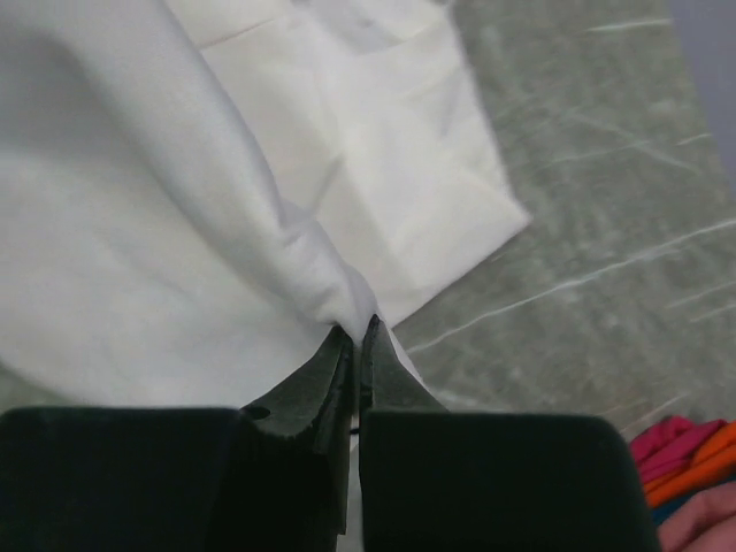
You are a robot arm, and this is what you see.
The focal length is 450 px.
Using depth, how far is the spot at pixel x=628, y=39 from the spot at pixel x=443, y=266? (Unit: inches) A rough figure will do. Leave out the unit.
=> 7
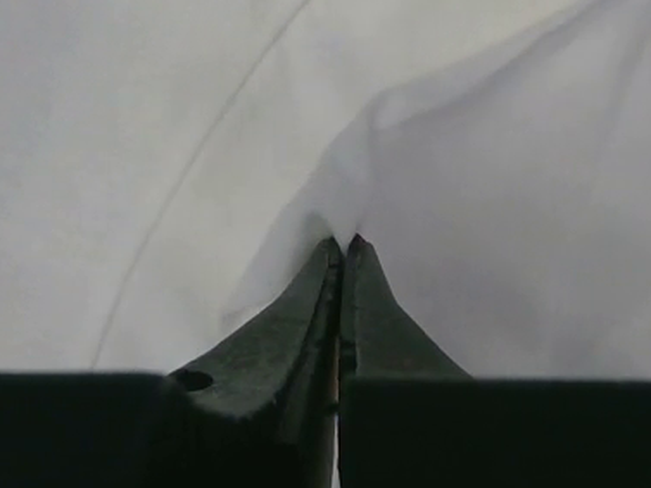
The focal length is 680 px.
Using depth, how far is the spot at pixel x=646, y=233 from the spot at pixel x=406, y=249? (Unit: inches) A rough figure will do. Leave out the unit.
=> 3
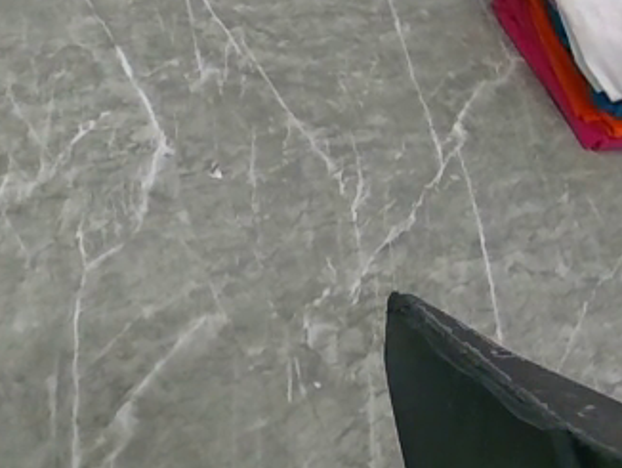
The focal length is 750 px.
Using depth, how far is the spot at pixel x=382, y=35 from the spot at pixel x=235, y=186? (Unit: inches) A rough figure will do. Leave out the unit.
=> 10
